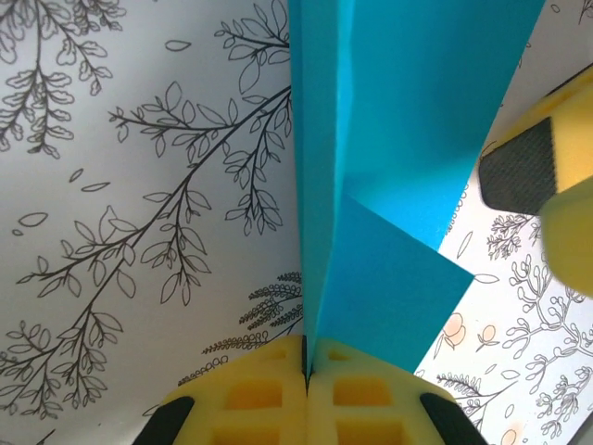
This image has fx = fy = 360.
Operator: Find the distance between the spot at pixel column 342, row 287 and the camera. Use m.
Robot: That's 0.094 meters.
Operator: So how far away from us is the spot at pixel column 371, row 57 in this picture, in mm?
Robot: About 94 millimeters from the camera.
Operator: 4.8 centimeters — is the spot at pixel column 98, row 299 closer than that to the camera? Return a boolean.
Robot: false
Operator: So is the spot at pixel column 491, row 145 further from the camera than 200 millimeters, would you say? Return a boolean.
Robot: false
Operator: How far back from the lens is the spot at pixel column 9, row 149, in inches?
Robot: 2.9 inches from the camera.
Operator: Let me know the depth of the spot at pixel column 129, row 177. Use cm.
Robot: Estimated at 8.4 centimeters.
